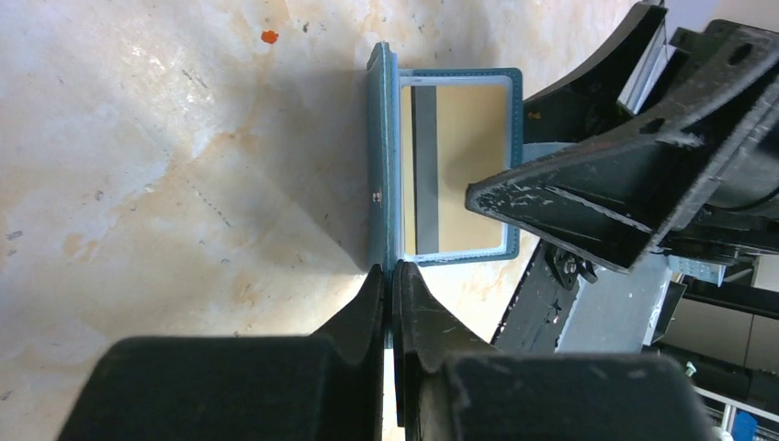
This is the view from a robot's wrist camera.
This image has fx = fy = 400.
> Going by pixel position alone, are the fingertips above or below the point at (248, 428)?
Above
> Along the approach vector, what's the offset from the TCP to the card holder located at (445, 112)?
0.069 metres
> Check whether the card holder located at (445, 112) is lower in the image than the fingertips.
No
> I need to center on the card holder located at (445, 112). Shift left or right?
Right
